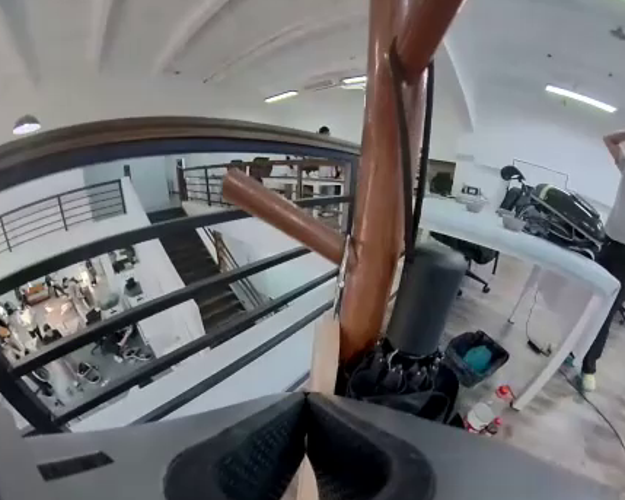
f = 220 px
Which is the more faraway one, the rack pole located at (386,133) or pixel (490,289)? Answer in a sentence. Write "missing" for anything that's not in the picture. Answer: Measured from the camera, the farther of the rack pole located at (386,133) and pixel (490,289) is pixel (490,289).
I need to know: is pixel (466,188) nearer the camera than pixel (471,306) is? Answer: no
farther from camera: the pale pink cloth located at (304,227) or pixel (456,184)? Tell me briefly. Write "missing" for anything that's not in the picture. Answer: missing
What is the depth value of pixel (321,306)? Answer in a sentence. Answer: Relative to the camera, pixel (321,306) sits at a depth of 3.5 ft.
